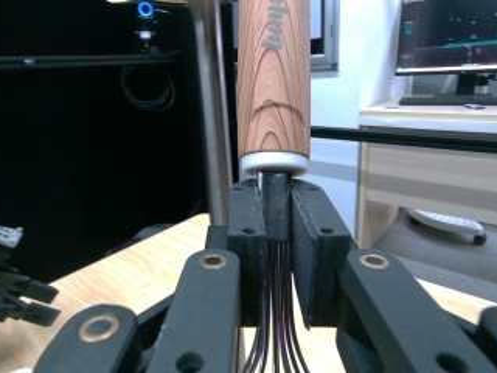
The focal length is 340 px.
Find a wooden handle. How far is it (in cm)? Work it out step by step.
Location: (267, 76)
Opposite edges: (238, 79), (309, 79)
Size in pixels = 309 − 238 = 71 px
Real size ≈ 2.9 cm
Distance from the camera = focal length × real size ÷ size in pixels = 340 × 2.9 ÷ 71 = 13.9 cm
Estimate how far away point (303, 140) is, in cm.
12.4
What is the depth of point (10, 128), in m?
1.27
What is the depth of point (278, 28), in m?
0.13
